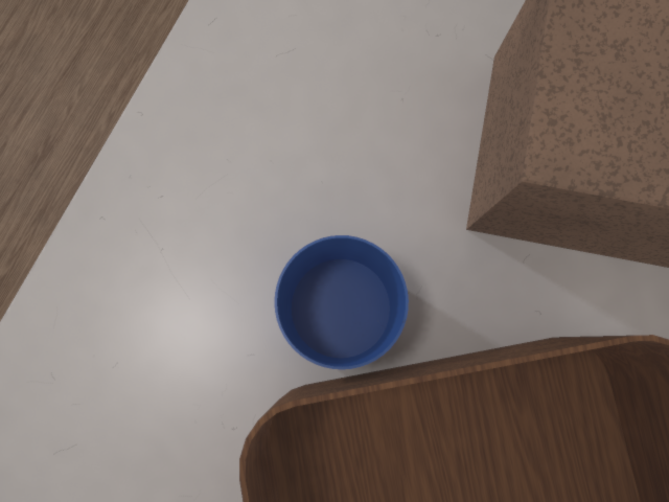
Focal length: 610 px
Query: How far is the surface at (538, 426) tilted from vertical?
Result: 90 deg
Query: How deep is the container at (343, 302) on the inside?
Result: 4.7 cm
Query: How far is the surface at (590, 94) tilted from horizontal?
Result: 0 deg
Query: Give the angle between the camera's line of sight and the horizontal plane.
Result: 82 deg
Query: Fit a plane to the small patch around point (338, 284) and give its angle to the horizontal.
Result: 0 deg
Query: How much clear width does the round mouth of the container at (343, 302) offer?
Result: 4.9 cm
